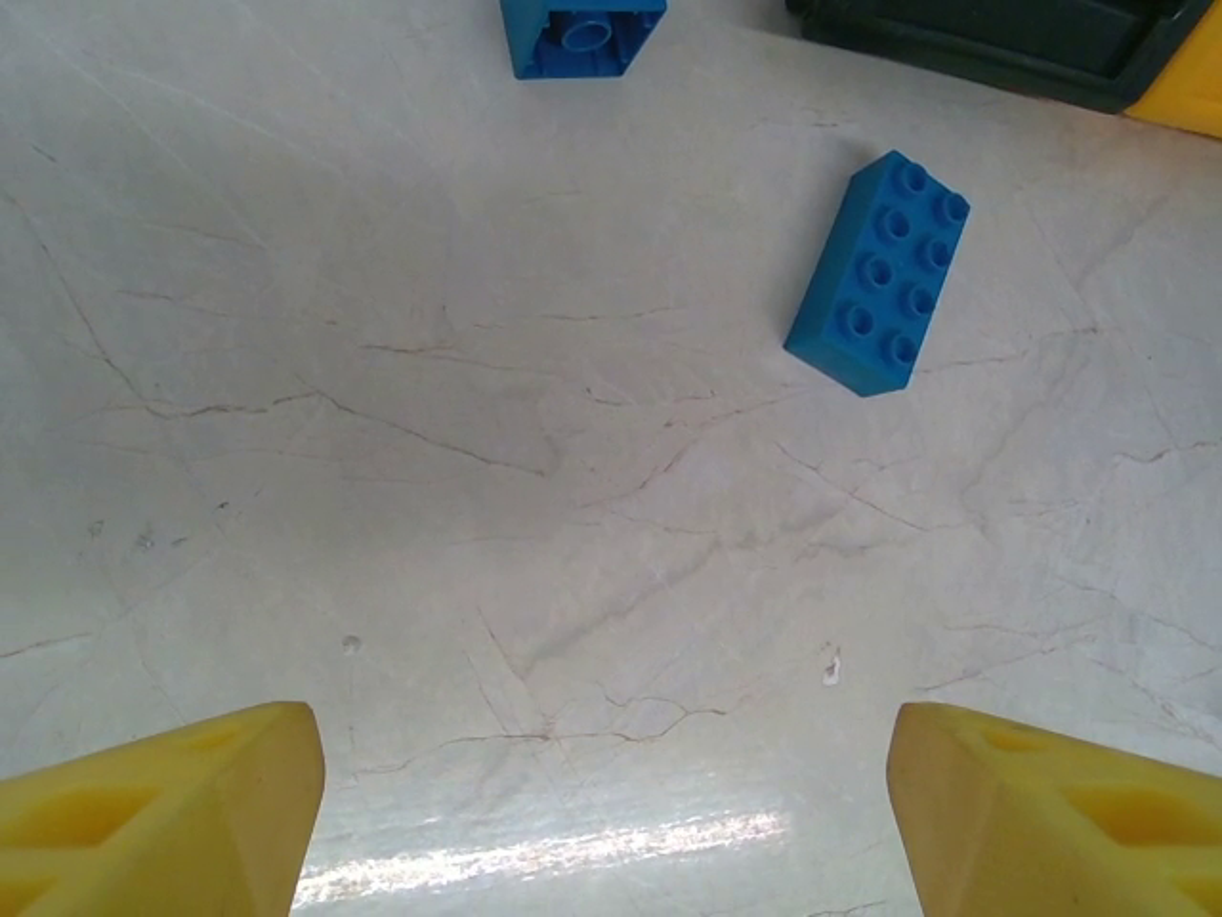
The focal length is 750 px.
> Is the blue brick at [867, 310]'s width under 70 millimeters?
Yes
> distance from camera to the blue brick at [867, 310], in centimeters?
20.6 centimeters.
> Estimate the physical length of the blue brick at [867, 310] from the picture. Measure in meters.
It comes to about 0.065 meters.
